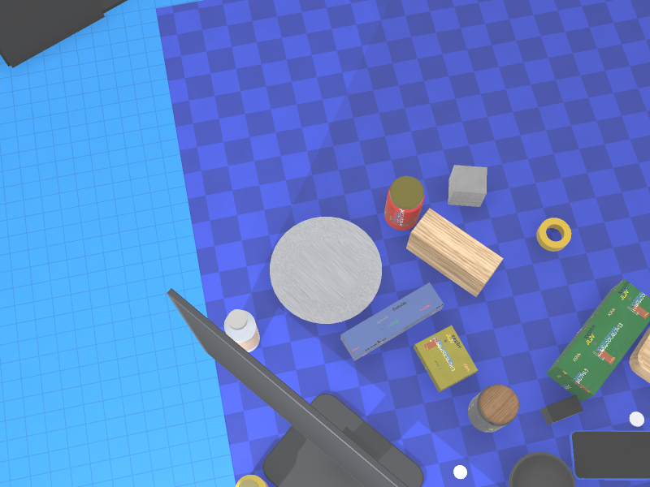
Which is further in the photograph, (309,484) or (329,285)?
(329,285)

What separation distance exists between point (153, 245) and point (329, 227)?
106.5cm

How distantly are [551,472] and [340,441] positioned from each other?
0.563 m

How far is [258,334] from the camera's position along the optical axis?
138.0cm

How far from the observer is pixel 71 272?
2.369 m

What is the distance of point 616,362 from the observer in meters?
1.323

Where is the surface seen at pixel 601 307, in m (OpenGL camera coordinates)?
(0.453, -0.105, -1.361)

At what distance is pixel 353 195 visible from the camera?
1490mm

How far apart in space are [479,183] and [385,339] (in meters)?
0.315

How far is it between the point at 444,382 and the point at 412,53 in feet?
2.078

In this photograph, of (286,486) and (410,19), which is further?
(410,19)

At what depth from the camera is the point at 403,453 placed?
1.336 metres

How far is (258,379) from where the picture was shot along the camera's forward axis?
3.281 feet

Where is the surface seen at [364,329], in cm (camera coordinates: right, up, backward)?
(6.5, -14.2, -137.3)

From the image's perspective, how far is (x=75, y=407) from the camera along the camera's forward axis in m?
2.244

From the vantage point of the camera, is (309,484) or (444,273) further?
(444,273)

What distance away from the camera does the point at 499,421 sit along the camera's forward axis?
49.28 inches
